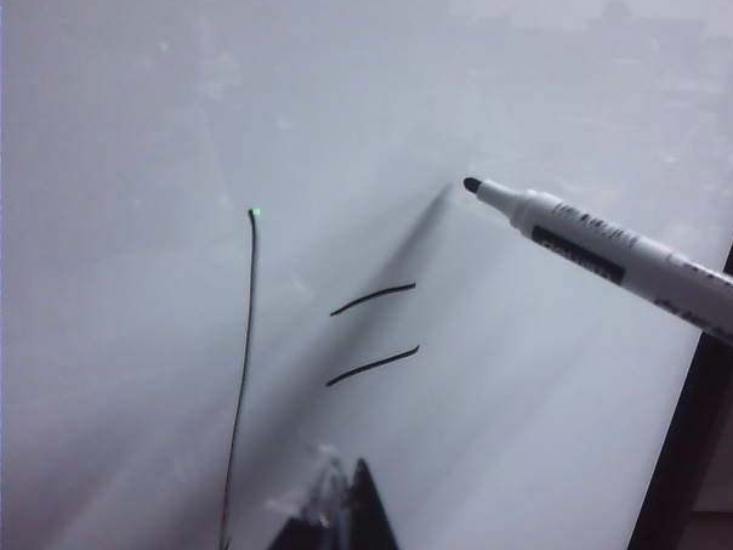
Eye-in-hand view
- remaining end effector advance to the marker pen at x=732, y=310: 0.046 m
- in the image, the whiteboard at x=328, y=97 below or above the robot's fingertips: above
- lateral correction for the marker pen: right
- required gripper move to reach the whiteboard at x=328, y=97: 0.011 m to the left; 0.044 m up; 0.092 m forward
